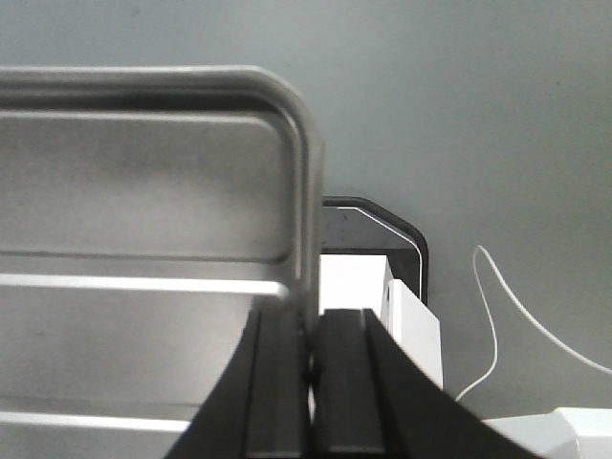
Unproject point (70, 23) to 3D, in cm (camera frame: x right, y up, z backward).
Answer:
(-57.6, 46.7, -116.3)

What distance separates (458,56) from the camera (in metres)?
0.903

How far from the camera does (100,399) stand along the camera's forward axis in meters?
0.157

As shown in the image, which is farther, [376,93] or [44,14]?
[44,14]

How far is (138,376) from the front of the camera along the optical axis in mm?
152

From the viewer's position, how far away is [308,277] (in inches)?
5.25

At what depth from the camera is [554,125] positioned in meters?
0.904

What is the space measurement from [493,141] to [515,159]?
62 millimetres

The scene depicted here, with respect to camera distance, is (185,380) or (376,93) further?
(376,93)

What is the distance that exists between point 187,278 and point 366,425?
7.8 cm

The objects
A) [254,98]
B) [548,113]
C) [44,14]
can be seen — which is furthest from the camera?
[44,14]

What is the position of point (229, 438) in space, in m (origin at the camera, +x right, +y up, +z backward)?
(-0.012, -0.036, -0.075)

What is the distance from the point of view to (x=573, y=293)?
1.074 metres

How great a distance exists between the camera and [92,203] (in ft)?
0.449

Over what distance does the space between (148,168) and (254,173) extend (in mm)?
30

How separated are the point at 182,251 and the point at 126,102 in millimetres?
45

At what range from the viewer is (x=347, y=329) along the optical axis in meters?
0.111

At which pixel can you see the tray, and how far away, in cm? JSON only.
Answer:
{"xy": [142, 191], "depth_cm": 13.5}
